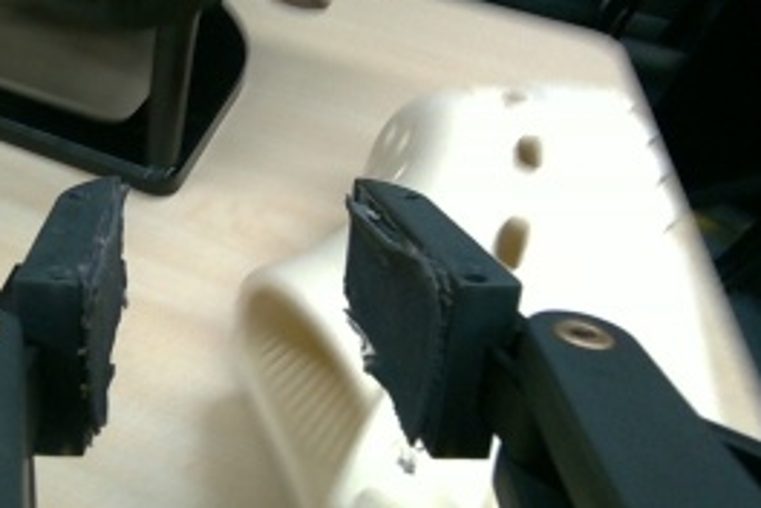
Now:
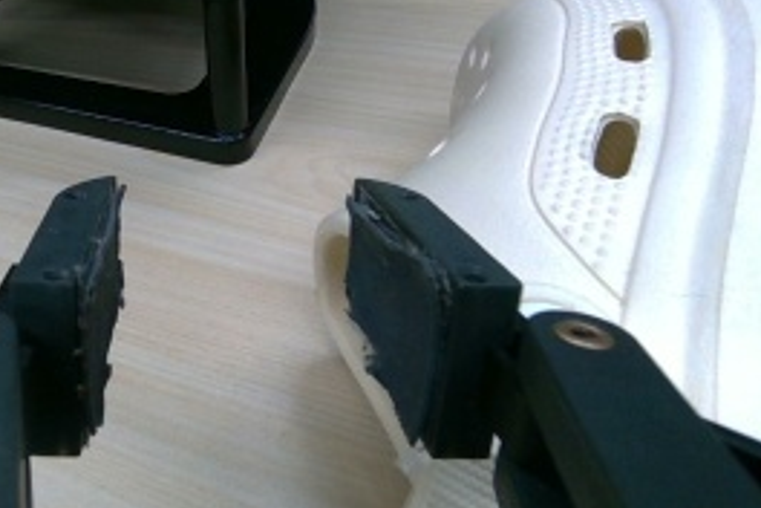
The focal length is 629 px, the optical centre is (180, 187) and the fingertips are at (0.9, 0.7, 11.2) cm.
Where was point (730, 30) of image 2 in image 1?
[603, 156]
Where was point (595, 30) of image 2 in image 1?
[501, 134]
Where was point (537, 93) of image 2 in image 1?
[452, 183]
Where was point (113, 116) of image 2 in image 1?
[44, 131]
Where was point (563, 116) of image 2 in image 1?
[473, 208]
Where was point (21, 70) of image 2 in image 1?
out of view
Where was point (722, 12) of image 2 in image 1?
[598, 140]
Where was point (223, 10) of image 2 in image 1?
[174, 53]
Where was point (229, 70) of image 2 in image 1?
[169, 109]
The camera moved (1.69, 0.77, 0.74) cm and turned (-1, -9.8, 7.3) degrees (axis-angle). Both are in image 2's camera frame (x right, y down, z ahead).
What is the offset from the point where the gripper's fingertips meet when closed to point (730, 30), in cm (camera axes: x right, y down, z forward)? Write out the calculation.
Match in image 1: (603, 156)
Lens distortion: small
Corrected for the turn = (603, 156) rotated by (1, 9.8, -7.3) degrees = (773, 71)
Parallax in x = 773 - 730 = 43 px
Pixels from centre = 773 - 180 = 593 px
Depth = (focal length * move right - pixels from centre * move ahead) / parallax = (629 * 1.69 - 593 * 0.74) / 43 = (1063.01 - 438.82) / 43 = 624.19 / 43 = 14.5 cm
Right of the camera = (x - centre x) * depth / focal length = (730 - 180) * 14.5 / 629 = 12.7 cm
Down from the camera = (y - centre y) * depth / focal length = (30 - 187) * 14.5 / 629 = -3.6 cm
From the fingertips = (right, down, depth) - fingertips = (12.7, -3.6, 14.5) - (0.9, 0.7, 11.2) = (11.8, -4.3, 3.3) cm
Between the fingers? no
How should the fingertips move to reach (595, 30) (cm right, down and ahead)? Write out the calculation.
Match in image 1: (501, 134)
Lens distortion: small
Corrected for the turn = (501, 134) rotated by (1, 9.8, -7.3) degrees = (640, 64)
Parallax in x = 640 - 595 = 45 px
Pixels from centre = 640 - 180 = 460 px
Depth = (focal length * move right - pixels from centre * move ahead) / parallax = (629 * 1.69 - 460 * 0.74) / 45 = (1063.01 - 340.4) / 45 = 722.61 / 45 = 16.1 cm
Right of the camera = (x - centre x) * depth / focal length = (595 - 180) * 16.1 / 629 = 10.6 cm
Down from the camera = (y - centre y) * depth / focal length = (30 - 187) * 16.1 / 629 = -4.0 cm
From the fingertips = (right, down, depth) - fingertips = (10.6, -4.0, 16.1) - (0.9, 0.7, 11.2) = (9.7, -4.7, 4.9) cm
Between the fingers? no
